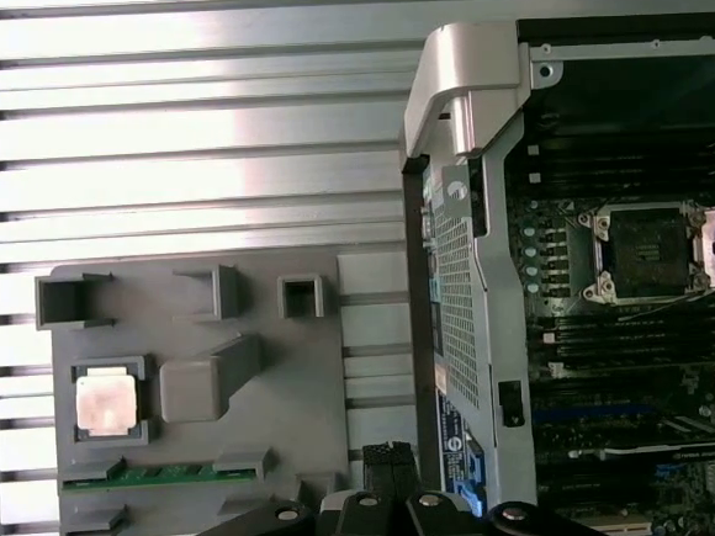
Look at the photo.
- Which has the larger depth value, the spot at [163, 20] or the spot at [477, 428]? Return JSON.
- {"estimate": "spot at [163, 20]"}
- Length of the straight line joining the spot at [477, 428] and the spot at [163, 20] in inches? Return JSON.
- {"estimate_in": 14.9}
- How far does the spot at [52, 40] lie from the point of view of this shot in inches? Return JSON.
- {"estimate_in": 15.2}
